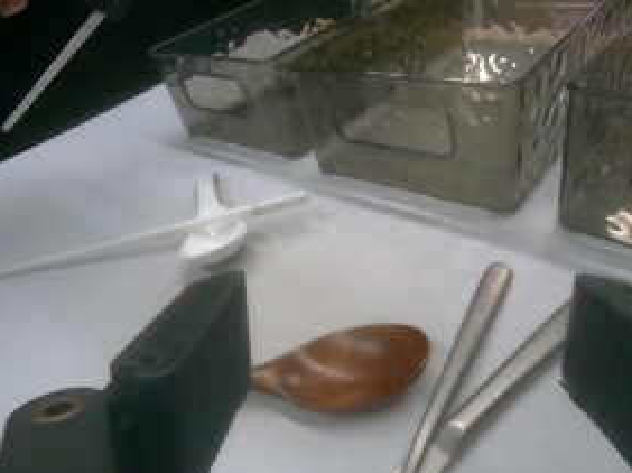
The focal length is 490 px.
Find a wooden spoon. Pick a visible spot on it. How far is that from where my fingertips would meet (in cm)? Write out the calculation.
Where the fingertips would meet: pixel (401, 298), depth: about 11.2 cm
Wooden spoon: pixel (350, 368), depth: about 19.6 cm
Forward = object depth - fingertip depth = 19.6 - 11.2 = 8.4 cm
Right of the fingertips: about -1.3 cm
Down from the fingertips: about 3.3 cm
Distance = sqrt(forward^2 + right^2 + down^2) = sqrt(8.4^2 + (-1.3)^2 + 3.3^2) = 9.1 cm
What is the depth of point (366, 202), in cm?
31.3
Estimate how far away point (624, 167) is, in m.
0.21
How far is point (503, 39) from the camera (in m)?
0.47
